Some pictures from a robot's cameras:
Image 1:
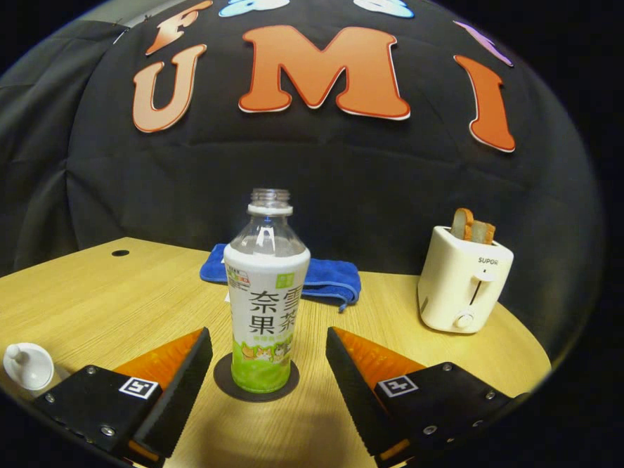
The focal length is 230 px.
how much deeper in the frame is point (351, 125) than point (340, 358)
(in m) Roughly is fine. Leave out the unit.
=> 0.25
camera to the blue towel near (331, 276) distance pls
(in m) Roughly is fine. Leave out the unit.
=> 0.38
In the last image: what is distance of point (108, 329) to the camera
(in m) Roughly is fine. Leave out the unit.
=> 0.17
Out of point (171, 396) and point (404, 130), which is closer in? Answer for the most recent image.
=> point (171, 396)
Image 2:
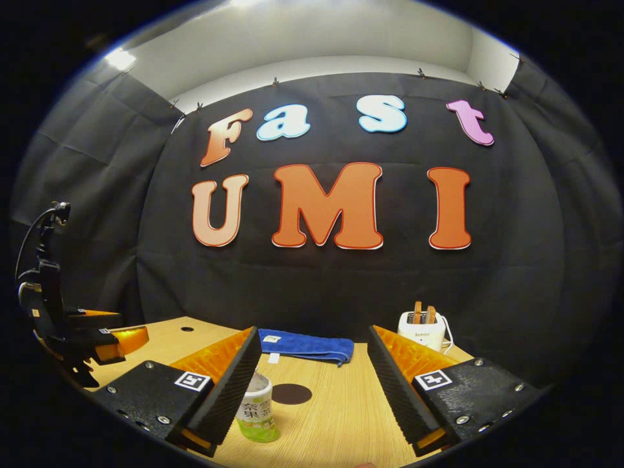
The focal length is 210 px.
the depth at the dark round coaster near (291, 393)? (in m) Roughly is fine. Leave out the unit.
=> 0.31
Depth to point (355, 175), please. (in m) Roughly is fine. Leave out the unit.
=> 0.61
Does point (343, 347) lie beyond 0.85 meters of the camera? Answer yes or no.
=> No
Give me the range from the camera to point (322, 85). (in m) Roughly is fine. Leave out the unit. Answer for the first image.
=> 0.34
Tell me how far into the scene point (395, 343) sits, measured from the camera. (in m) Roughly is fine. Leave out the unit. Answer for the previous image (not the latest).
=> 0.26
